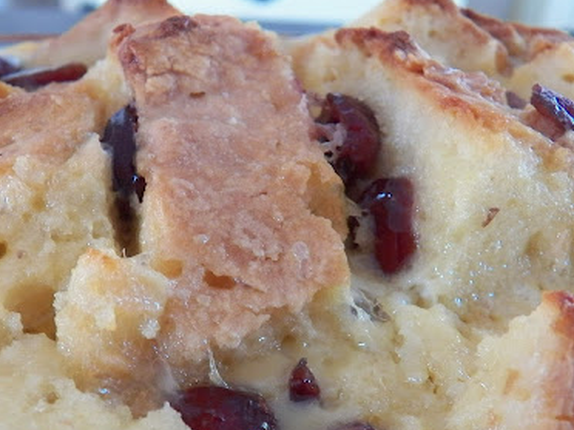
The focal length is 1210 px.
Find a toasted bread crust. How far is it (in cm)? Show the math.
Position in the image: (229, 181)
Edges: (198, 17), (256, 325)
Span in the image = √((256 - 198)² + (325 - 17)²) = 313 px
Real span ≈ 3.9 cm
Depth = focal length × real span / span in the image = 1210 × 3.9 / 313 = 15.1 cm
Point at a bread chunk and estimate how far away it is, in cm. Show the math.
Position in the image: (471, 181)
Edges: (335, 33), (570, 282)
Span in the image = √((570 - 335)² + (282 - 33)²) = 342 px
Real span ≈ 4.4 cm
Depth = focal length × real span / span in the image = 1210 × 4.4 / 342 = 15.6 cm
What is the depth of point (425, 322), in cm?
14.8
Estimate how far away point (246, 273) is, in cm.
14.3
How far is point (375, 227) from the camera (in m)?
0.158
